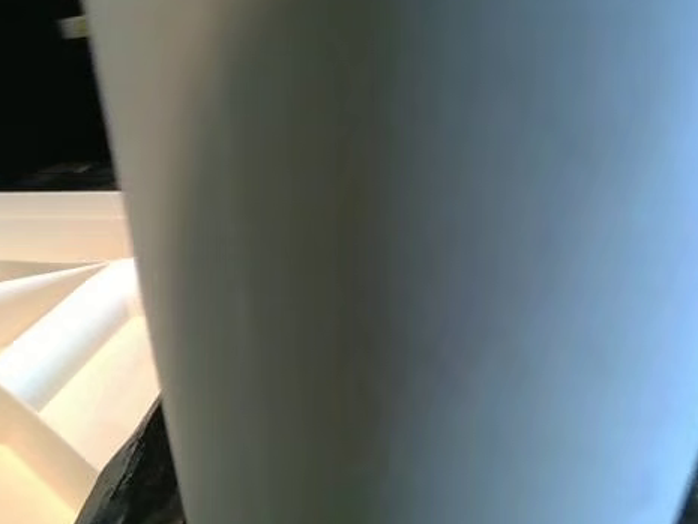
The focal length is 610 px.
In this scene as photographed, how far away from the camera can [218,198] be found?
51mm

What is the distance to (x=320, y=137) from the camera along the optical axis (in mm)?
47

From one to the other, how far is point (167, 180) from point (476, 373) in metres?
0.032

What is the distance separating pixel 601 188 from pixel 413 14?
19 mm

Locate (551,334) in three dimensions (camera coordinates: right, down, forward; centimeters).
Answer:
(1.7, 0.6, 5.0)

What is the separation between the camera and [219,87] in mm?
48

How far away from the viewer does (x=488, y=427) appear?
53mm

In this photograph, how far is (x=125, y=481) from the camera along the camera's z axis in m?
0.062

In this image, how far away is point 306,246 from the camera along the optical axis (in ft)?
0.163

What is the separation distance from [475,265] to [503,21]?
18mm

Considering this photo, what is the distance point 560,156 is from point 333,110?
17mm

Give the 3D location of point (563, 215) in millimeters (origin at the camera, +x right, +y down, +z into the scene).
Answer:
(16, -4, 47)

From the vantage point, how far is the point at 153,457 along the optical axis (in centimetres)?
6.4

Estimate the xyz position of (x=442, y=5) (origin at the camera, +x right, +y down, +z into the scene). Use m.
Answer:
(0.006, -0.018, 0.043)

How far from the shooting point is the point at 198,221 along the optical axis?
53mm

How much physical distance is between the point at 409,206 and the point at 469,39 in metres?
0.012

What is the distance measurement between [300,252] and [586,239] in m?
0.023

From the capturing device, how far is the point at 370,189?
0.047 metres
